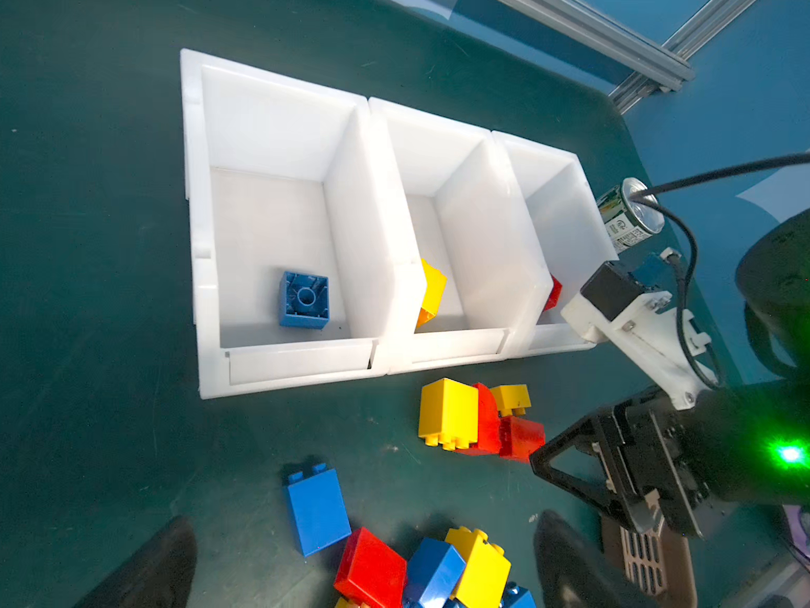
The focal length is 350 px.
### If the gripper swept sideways toward the yellow brick at pixel x=511, y=395, which of its sides, left or right, would the gripper reach last, as seen from the camera?
Right.

### If a cover slid in from the right edge of the image, would the yellow lego at pixel x=448, y=408 be hidden before or after the blue brick at pixel x=316, y=502?
Before.

### To drag the yellow brick at pixel x=511, y=395 away from the blue brick at pixel x=316, y=502, should I pull it rightward in the picture?
Yes.

